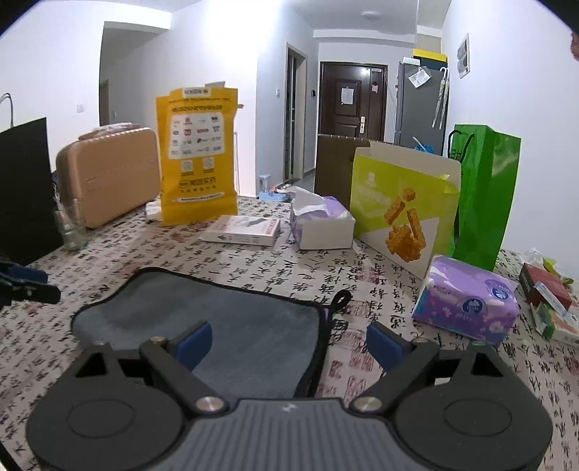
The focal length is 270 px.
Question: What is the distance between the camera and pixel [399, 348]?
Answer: Roughly 10.0cm.

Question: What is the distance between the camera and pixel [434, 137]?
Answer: Roughly 238.8cm.

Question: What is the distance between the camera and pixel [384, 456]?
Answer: Roughly 3.8cm.

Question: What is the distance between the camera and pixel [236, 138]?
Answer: Roughly 271.8cm.

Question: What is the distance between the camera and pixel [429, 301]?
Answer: Roughly 29.6cm.

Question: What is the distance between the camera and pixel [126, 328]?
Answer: Roughly 26.7cm.

